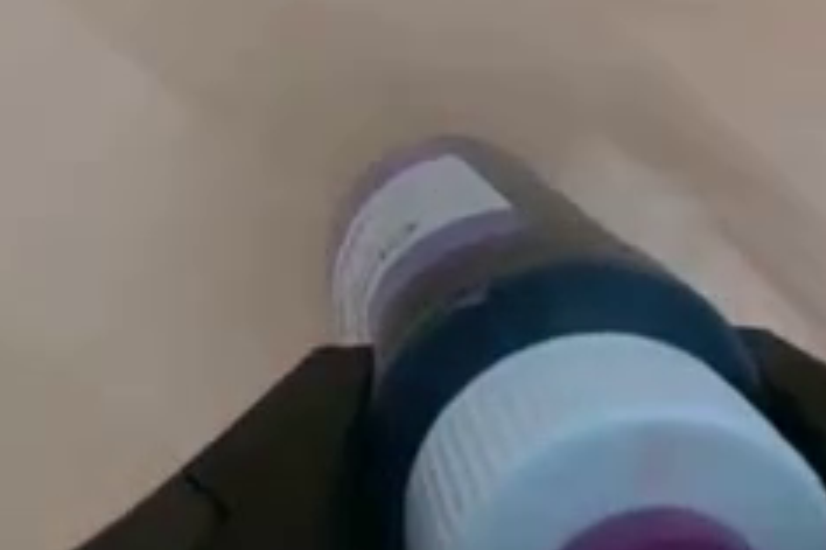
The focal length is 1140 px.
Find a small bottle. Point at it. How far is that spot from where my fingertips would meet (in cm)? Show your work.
Where the fingertips would meet: pixel (547, 375), depth: about 10.9 cm
Small bottle: pixel (603, 509), depth: about 7.0 cm
Ahead = object depth - fingertip depth = 7.0 - 10.9 = -3.9 cm
Right of the fingertips: about 0.0 cm
Down from the fingertips: about 0.2 cm
Straight-line distance = sqrt(ahead^2 + right^2 + down^2) = sqrt((-3.9)^2 + 0.0^2 + 0.2^2) = 3.9 cm
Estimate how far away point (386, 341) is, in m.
0.097
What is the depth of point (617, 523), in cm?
6.9
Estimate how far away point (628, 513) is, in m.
0.069
